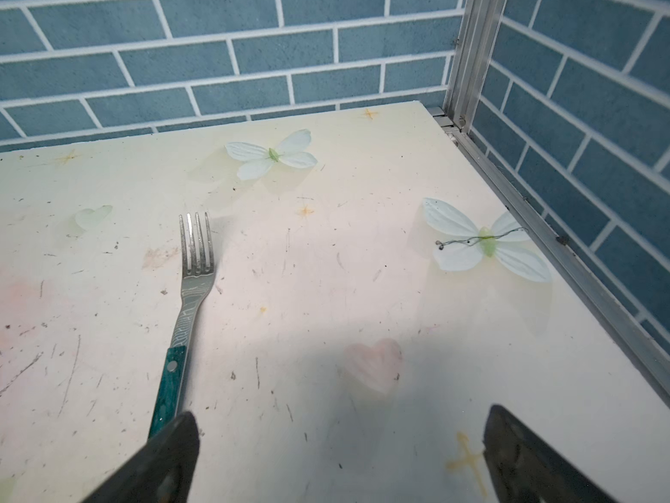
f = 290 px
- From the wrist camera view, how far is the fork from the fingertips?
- about 18.3 centimetres
